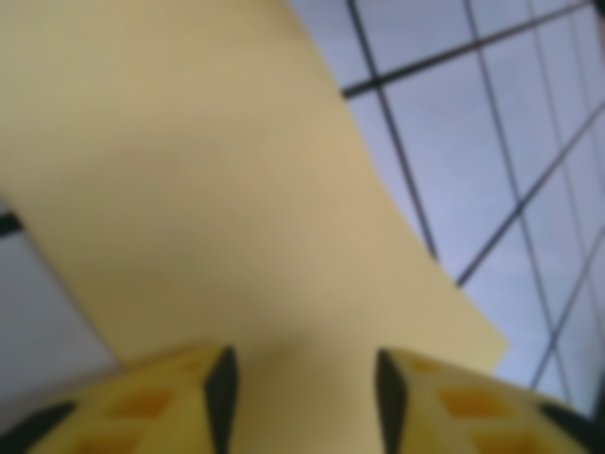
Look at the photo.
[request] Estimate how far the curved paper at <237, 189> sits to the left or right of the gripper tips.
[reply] left 1.9 centimeters
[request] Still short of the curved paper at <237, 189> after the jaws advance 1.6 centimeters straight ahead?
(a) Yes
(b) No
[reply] a
